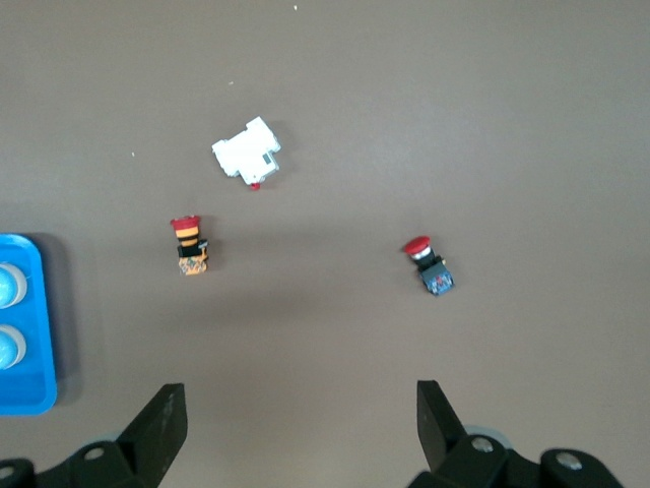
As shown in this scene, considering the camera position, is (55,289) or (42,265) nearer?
(42,265)

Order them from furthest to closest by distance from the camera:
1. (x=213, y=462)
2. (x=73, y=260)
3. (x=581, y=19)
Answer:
(x=213, y=462) > (x=73, y=260) > (x=581, y=19)

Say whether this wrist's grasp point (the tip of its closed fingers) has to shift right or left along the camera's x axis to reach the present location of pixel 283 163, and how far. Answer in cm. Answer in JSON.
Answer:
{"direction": "left", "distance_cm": 4.8}

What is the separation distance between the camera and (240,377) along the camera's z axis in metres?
0.582

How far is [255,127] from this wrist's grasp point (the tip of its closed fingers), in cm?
40.1

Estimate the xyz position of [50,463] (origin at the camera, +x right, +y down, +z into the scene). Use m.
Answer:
(-0.433, 0.340, 0.610)

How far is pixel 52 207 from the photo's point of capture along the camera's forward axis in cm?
55.2

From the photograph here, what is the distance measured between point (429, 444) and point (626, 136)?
22.59 inches

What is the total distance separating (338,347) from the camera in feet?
1.876

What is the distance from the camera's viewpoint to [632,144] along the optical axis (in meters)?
0.522

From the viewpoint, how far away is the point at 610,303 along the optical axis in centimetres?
55.3

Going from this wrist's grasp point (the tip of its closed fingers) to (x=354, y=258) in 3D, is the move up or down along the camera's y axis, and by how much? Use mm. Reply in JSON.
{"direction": "up", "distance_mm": 41}

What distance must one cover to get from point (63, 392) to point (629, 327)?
84.1 cm

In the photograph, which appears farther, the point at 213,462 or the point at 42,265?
the point at 213,462

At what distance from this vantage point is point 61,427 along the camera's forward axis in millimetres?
600

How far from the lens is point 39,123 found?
0.535 meters

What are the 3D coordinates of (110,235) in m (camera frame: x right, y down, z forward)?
(-0.309, -0.015, 0.556)

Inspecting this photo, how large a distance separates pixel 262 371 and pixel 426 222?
1.052 feet

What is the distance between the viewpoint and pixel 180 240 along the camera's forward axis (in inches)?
20.72

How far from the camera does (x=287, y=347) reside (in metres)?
0.574

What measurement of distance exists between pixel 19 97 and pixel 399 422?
27.83 inches

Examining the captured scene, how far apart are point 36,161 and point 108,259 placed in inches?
6.56

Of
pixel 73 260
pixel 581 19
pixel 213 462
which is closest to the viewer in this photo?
pixel 581 19

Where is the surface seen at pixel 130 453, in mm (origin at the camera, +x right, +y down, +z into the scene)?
(-56, 59, 111)

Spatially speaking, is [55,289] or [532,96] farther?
[55,289]

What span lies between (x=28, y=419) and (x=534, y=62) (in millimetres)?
894

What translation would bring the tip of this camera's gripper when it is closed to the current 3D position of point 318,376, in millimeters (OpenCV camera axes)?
(-2, 133, 415)
